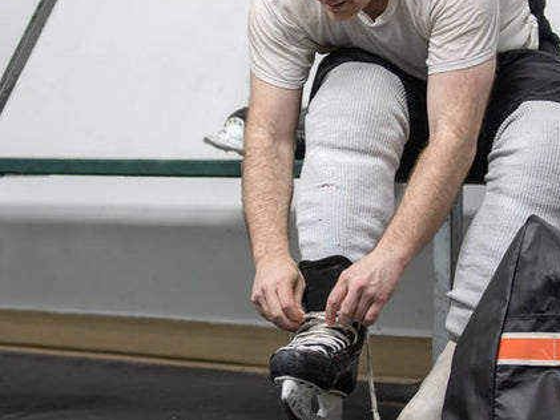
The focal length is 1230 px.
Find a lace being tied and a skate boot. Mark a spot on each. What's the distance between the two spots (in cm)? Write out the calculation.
Lace being tied: pixel (334, 342), depth ≈ 195.4 cm
Skate boot: pixel (318, 351), depth ≈ 191.1 cm
Difference across the image ≈ 2.7 cm
Depth difference = 195.4 − 191.1 = 4.3 cm
Distance = √(difference across the image² + depth difference²) = √(2.7² + 4.3²) = 5.1 cm
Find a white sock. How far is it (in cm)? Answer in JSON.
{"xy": [520, 192], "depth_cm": 205.0}
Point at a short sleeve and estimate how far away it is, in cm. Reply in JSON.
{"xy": [277, 45], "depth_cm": 239.7}
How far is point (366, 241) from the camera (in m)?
2.083
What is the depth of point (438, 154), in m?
2.131
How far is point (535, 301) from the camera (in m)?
1.784
